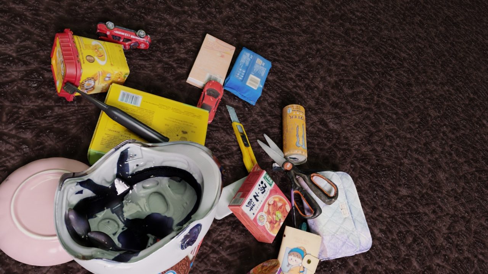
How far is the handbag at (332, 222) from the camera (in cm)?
79.5
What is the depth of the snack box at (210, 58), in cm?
88.4
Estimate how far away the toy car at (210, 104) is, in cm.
81.6
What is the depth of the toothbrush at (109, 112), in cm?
64.9
